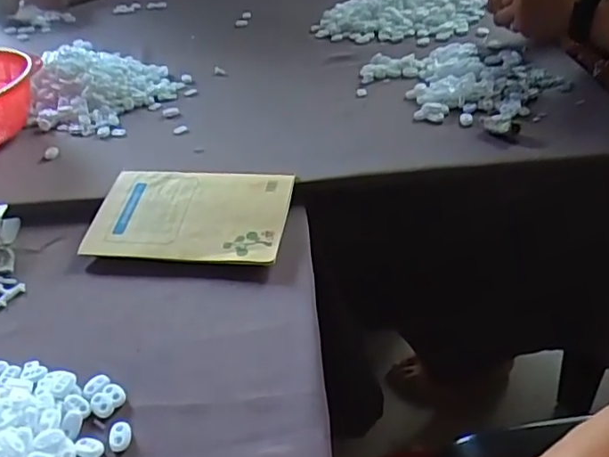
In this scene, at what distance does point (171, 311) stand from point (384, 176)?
286mm

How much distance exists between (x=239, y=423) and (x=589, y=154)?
0.495m

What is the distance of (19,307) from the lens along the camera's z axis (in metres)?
0.542

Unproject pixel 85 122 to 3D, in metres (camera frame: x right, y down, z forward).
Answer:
(-0.324, -0.156, 0.834)

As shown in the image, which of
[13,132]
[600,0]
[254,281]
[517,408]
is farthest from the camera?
[517,408]

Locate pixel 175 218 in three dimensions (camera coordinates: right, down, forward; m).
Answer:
(-0.138, -0.010, 0.607)

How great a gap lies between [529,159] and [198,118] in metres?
0.477

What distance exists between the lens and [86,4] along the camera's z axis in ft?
4.428

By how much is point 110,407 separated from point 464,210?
472mm

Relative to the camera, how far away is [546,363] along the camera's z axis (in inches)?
40.07

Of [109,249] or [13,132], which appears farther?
[13,132]

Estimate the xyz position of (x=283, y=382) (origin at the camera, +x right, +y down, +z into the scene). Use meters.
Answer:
(-0.017, 0.122, 0.453)

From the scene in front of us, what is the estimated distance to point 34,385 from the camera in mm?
454

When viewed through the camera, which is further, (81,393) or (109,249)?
(109,249)

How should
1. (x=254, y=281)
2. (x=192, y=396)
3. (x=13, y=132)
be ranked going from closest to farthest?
(x=192, y=396), (x=254, y=281), (x=13, y=132)

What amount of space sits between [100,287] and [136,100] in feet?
1.317

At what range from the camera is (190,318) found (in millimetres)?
517

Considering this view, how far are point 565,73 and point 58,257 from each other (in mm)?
716

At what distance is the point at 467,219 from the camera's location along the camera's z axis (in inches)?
28.63

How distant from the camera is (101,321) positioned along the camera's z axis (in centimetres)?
52.6

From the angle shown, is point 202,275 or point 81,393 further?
point 202,275

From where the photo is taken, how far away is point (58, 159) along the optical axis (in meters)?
0.767

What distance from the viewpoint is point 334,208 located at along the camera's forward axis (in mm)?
682
